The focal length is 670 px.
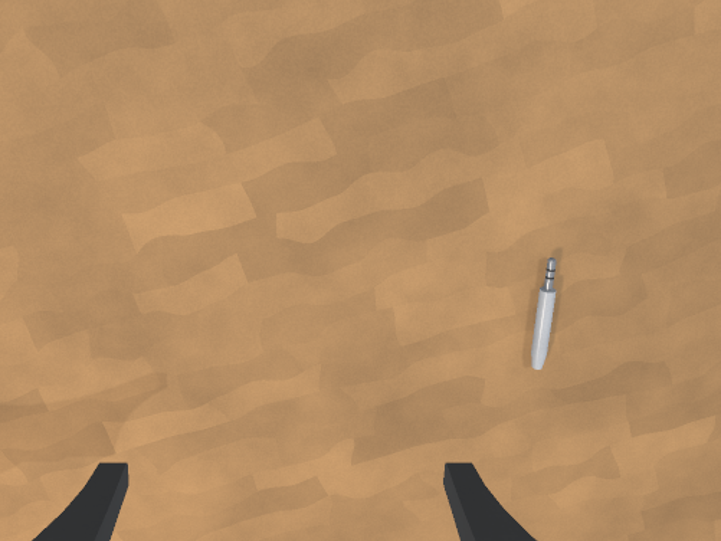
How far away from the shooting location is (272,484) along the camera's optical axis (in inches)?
12.49

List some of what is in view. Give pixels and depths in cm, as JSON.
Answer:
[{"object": "plug", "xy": [544, 317], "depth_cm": 28.9}]

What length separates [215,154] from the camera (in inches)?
10.00

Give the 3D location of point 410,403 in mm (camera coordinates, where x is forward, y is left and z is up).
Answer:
(307, -22, -60)

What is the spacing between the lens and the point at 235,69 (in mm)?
242

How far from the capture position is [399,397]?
1.001ft

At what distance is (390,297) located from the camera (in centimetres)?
28.5

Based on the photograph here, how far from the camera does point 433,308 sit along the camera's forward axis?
0.289m

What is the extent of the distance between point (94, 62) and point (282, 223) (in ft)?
0.301

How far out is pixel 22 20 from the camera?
22.8 centimetres

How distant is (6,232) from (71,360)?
0.200ft

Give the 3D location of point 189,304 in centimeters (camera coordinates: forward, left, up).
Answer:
(27.7, 7.2, -1.4)

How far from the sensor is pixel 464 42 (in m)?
0.247

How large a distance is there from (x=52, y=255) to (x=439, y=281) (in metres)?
0.158

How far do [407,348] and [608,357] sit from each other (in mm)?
90
